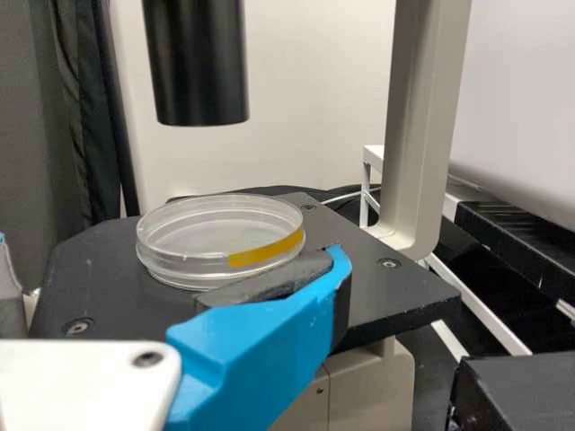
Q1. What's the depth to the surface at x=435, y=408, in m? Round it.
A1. 0.36 metres

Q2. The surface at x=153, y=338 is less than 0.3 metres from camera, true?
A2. yes

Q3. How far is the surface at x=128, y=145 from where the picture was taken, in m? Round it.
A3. 0.94 metres

